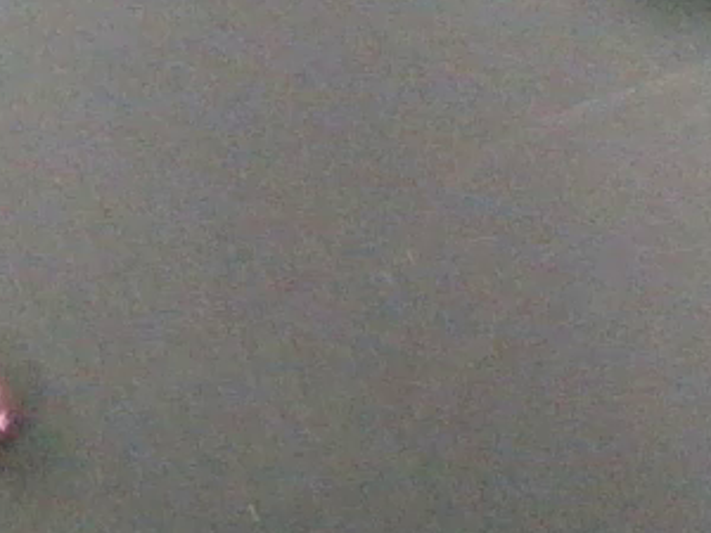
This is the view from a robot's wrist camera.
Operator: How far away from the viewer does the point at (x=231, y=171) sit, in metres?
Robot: 0.152
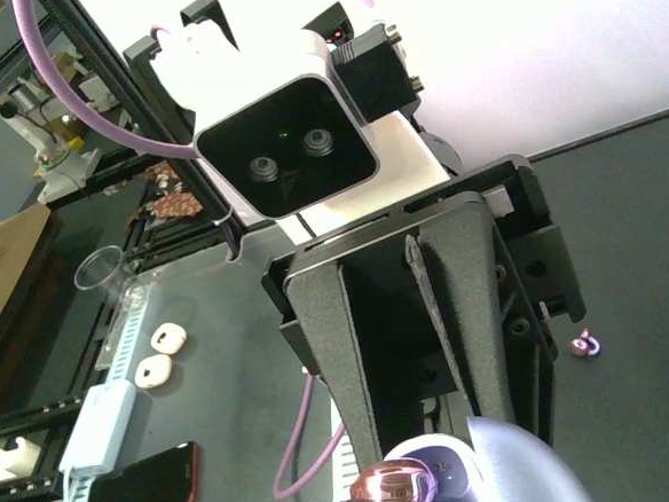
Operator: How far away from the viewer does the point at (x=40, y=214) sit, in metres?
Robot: 2.742
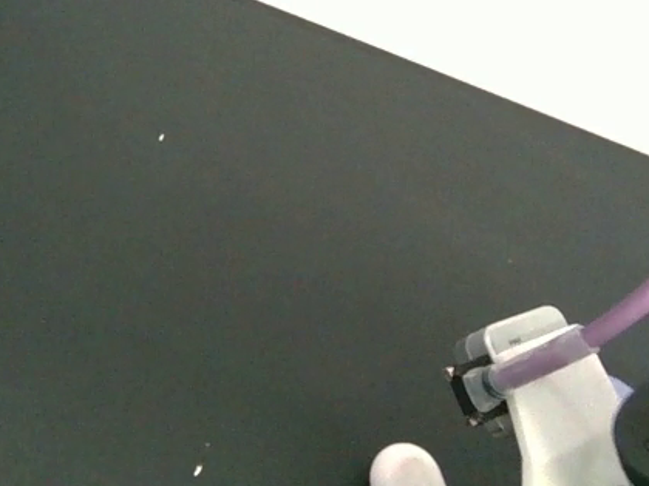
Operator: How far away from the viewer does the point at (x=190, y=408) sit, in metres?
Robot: 0.361
